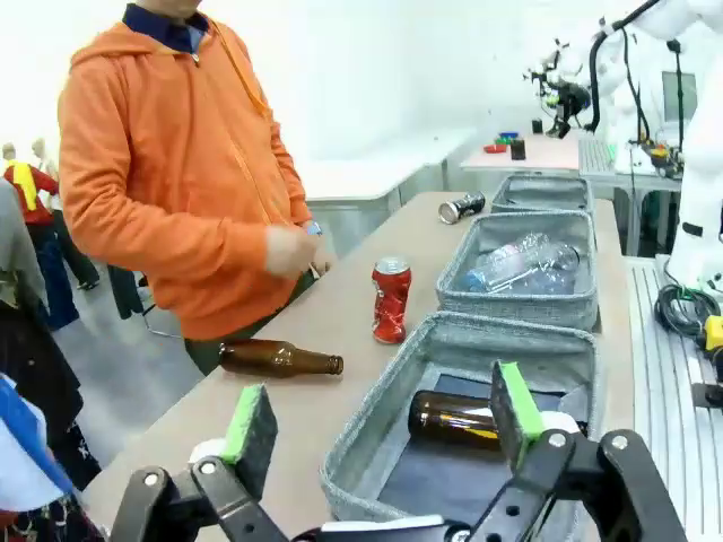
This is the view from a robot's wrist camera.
- camera range to the bottle basket seen at column 363, row 473: 39.3 centimeters
- camera range to the brown bottle seen at column 453, row 416: 39.8 centimeters
- camera range to the spot at column 621, row 300: 58.8 centimeters
- camera range to the spot at column 630, row 501: 6.5 centimeters
- camera range to the spot at column 316, row 373: 57.6 centimeters
- camera range to the spot at column 86, row 211: 49.0 centimeters
- range to the spot at column 373, row 87: 274.7 centimeters
